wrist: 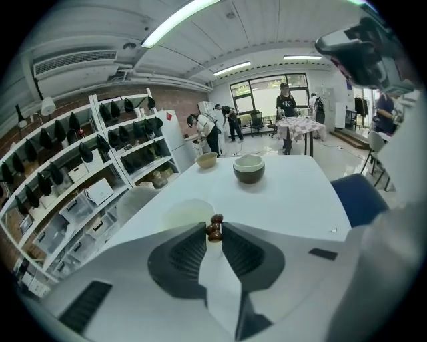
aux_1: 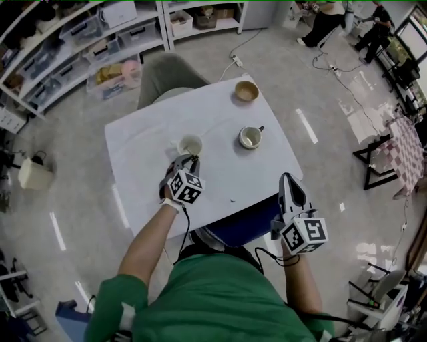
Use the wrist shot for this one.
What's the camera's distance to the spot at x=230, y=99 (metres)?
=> Approximately 4.55 m.
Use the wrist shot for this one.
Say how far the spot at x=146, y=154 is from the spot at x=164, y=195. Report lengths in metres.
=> Approximately 1.62 m.
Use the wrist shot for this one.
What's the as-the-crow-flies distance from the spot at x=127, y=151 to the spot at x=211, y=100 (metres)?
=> Approximately 5.26 m.
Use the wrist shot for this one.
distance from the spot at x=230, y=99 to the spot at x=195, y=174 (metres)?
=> Approximately 5.68 m.
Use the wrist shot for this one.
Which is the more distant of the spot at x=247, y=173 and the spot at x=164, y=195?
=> The spot at x=164, y=195.
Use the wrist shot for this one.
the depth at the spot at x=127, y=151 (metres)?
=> Approximately 1.36 m.
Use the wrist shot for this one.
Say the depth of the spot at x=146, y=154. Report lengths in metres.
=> Approximately 1.63 m.
